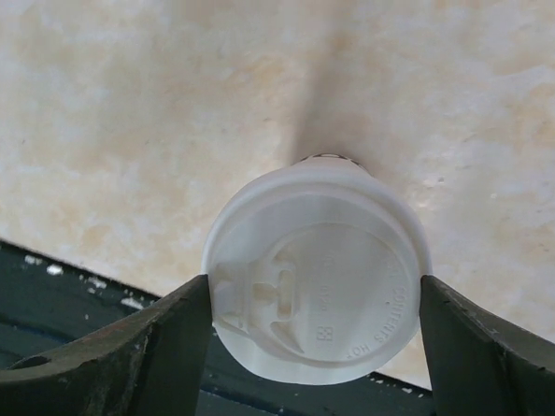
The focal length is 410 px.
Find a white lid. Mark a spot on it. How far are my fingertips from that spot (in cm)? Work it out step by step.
Where the fingertips would meet: pixel (317, 283), depth ≈ 14.9 cm
White lid: pixel (315, 262), depth ≈ 13.4 cm
Ahead = object depth − fingertip depth = 13.4 − 14.9 = -1.5 cm
Right of the fingertips ≈ 0.0 cm
Down from the fingertips ≈ -0.9 cm
Distance = √(ahead² + right² + down²) = √((-1.5)² + 0.0² + (-0.9)²) = 1.7 cm
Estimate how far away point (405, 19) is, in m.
0.23
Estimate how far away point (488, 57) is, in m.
0.24
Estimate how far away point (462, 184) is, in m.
0.26
